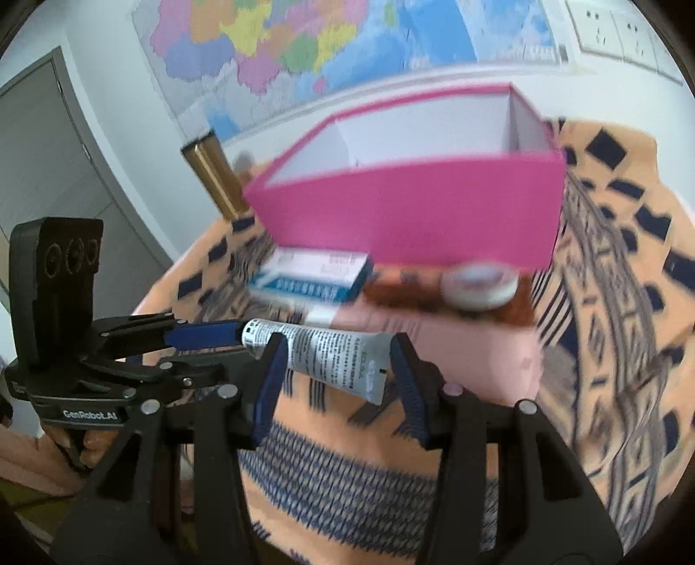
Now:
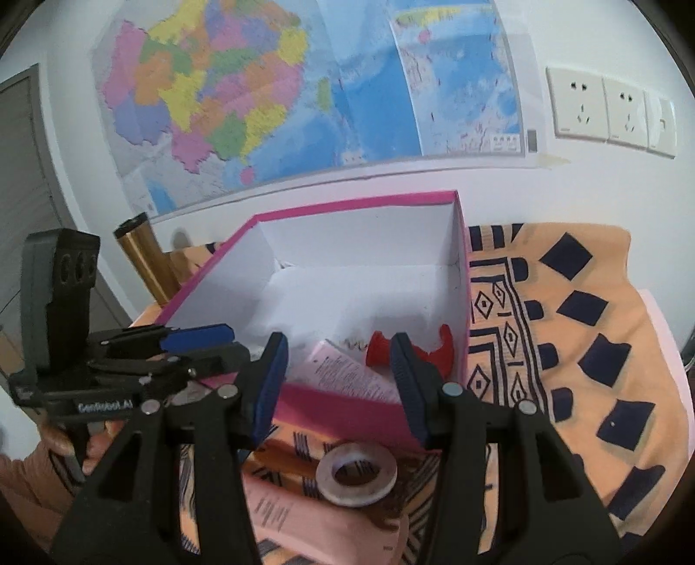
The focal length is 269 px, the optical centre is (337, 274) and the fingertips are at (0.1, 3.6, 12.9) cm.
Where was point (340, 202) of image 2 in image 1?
[413, 96]
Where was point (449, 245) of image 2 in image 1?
[509, 131]
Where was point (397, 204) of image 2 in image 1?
[462, 95]
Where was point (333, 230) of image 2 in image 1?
[408, 121]
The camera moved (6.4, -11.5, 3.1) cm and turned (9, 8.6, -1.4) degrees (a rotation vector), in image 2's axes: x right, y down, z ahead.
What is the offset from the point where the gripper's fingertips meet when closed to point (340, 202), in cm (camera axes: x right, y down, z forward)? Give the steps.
Match in image 1: (413, 96)
Lens distortion: too large to triangulate
Estimated depth: about 34.4 cm
Right of the camera: about 0.4 cm
Down from the camera: about -9.4 cm
Offset = (right, down, depth) - fingertips = (0.4, -9.4, 34.4) - (0.1, 3.6, 12.9) = (0.3, -13.0, 21.5) cm
Between the fingers? no
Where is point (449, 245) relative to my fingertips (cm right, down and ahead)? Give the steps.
Match in image 1: (509, 131)
Lens distortion: too large to triangulate
Estimated depth: about 32.7 cm
Right of the camera: about 14.5 cm
Down from the camera: about -3.8 cm
Offset = (right, down, depth) - fingertips = (14.5, -3.8, 32.7) - (0.1, 3.6, 12.9) = (14.4, -7.4, 19.8) cm
Between the fingers? no
